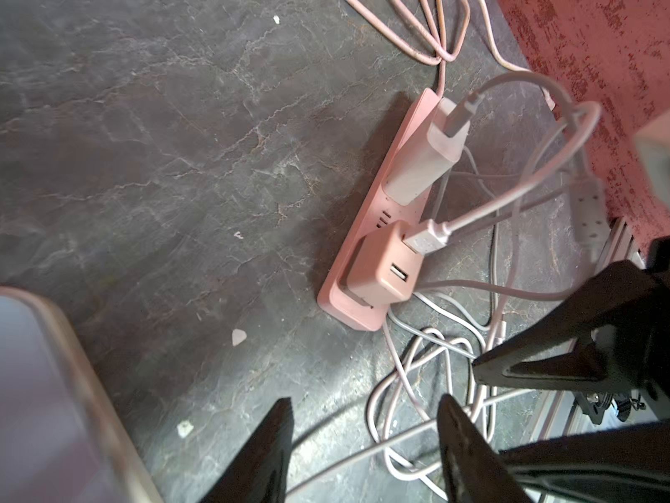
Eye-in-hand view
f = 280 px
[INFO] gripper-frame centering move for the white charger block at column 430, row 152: 4.0 centimeters to the right; 6.0 centimeters up.
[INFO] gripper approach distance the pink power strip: 14.1 centimeters.
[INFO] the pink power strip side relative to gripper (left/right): Right.
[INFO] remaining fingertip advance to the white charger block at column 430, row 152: 11.6 centimeters.
